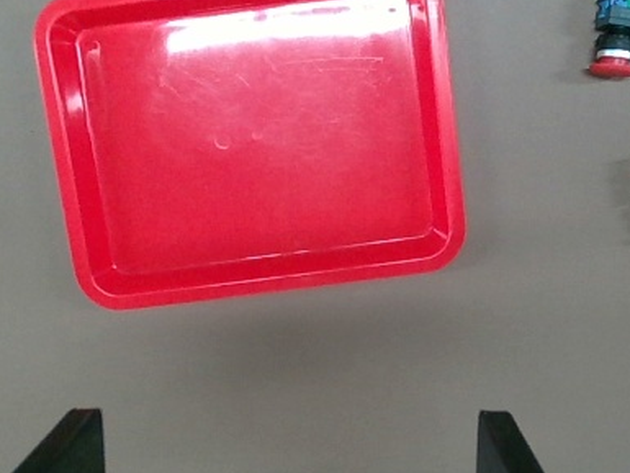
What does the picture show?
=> An empty red tray lies on a plain grey surface, with two dark gripper fingers at the bottom edge and part of a blue, black and red object at the upper right.
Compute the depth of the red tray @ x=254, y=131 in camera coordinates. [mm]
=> The range from the camera to the red tray @ x=254, y=131 is 542 millimetres.
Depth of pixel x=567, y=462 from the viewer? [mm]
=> From the viewpoint of this photo, pixel x=567, y=462 is 607 millimetres away.
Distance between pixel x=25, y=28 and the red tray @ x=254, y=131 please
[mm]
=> The direct distance between pixel x=25, y=28 and the red tray @ x=254, y=131 works out to 211 millimetres.
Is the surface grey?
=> Yes, the surface is grey.
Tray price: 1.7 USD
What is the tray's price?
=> The tray's price is 1.7 USD.
